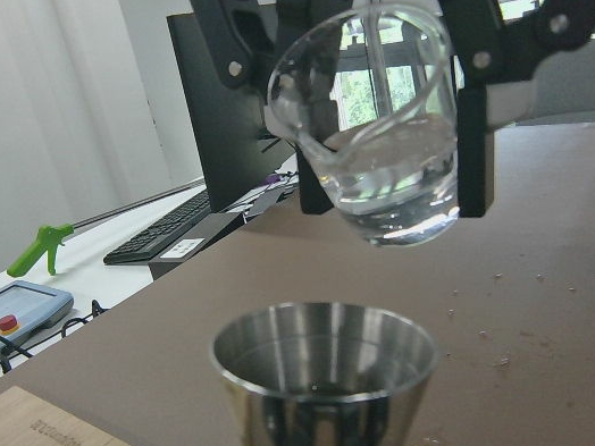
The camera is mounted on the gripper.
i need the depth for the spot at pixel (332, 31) roughly 14.2 centimetres
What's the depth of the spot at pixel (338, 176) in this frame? roughly 15.2 centimetres
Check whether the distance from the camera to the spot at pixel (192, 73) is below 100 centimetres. yes
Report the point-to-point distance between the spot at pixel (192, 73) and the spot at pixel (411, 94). roughly 73.7 centimetres
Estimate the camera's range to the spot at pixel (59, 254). roughly 127.4 centimetres
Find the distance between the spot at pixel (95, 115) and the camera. roughly 245.0 centimetres
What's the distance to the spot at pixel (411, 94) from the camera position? roughly 13.9 centimetres
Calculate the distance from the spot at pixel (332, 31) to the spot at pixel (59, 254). roughly 128.5 centimetres
